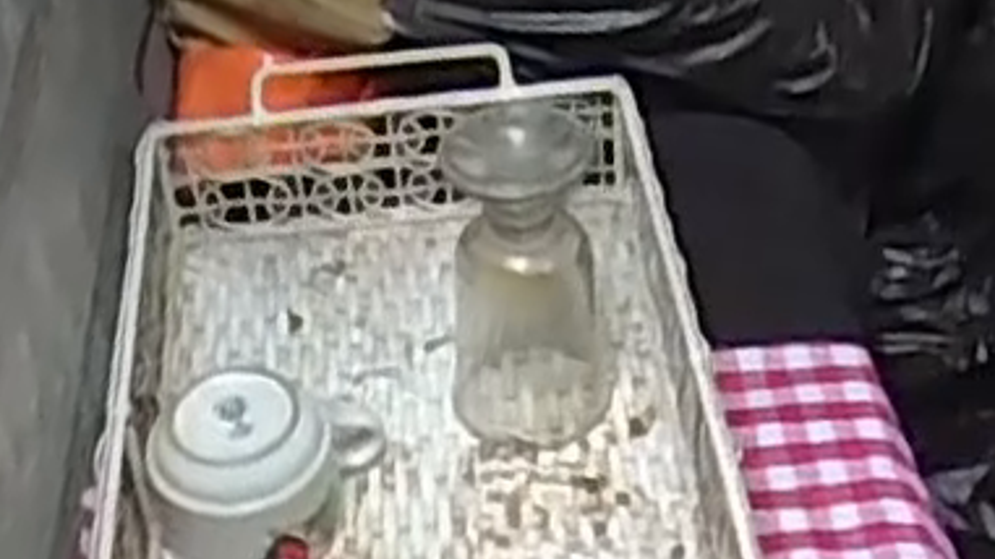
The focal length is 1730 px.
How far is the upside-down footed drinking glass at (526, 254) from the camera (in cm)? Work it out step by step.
Endpoints: (517, 101), (539, 448)
True size ≈ 15.3 cm
Size in the image = sqrt((539 - 517)^2 + (448 - 101)^2) = 348 px
Depth = focal length * true size / size in the image = 1730 * 15.3 / 348 = 76.1 cm
